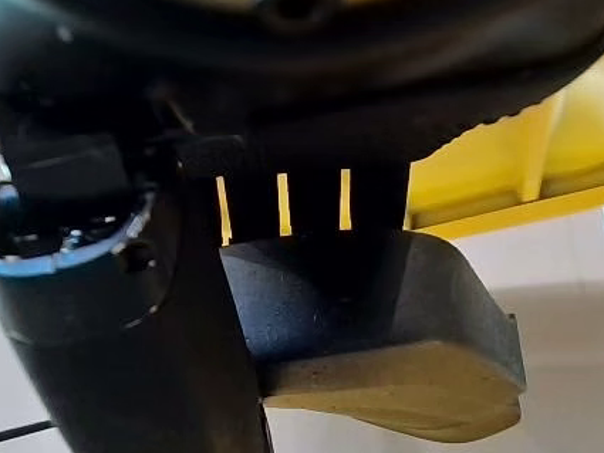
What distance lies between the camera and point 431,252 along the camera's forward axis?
10.0cm

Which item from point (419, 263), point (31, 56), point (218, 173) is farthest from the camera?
point (419, 263)

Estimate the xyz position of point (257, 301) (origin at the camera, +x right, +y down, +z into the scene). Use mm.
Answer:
(-10, 17, 92)

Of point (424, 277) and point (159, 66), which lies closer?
point (159, 66)

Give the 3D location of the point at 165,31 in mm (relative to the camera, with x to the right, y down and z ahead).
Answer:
(-15, -20, 48)

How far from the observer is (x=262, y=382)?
0.080 meters

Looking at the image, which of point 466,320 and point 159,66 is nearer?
point 159,66

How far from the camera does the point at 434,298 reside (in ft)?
0.290

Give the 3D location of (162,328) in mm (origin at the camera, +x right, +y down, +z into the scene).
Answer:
(-19, 14, 56)

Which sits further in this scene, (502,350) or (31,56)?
(502,350)

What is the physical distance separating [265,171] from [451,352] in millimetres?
49

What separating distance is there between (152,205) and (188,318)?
1.7 cm

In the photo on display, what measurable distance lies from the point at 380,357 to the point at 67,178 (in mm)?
60

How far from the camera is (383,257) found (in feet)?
0.321

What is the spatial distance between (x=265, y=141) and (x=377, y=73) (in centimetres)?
1.6

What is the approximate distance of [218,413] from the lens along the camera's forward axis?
0.067 metres

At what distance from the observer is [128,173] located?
5.6cm

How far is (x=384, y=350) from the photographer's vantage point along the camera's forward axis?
7.9cm

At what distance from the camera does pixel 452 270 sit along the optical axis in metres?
0.098

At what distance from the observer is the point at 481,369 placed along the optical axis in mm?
87

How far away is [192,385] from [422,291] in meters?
0.051

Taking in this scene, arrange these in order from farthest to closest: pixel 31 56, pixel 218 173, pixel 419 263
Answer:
pixel 419 263, pixel 218 173, pixel 31 56

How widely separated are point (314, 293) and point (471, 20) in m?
0.057
